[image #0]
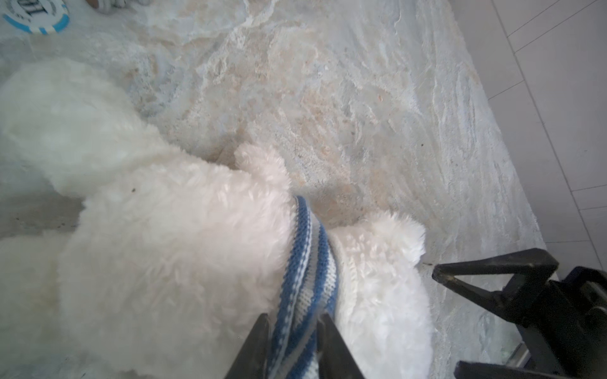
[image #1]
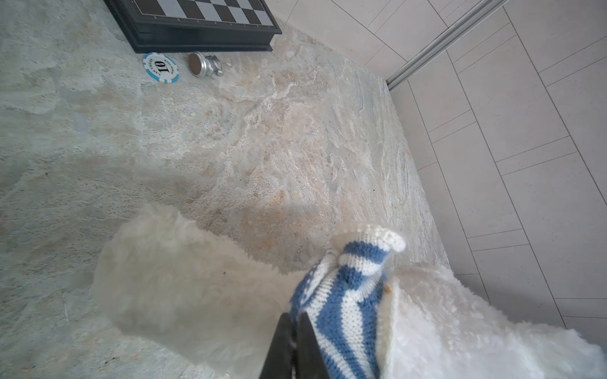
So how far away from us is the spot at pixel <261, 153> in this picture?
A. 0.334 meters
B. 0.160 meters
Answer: A.
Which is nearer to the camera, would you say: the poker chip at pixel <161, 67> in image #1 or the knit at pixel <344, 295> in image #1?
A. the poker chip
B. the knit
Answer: B.
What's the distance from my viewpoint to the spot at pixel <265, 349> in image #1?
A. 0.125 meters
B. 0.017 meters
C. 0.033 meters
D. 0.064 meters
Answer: A.
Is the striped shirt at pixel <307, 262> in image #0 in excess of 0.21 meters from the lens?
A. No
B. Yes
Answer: A.
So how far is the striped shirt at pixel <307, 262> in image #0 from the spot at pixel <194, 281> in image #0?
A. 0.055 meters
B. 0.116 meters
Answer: A.
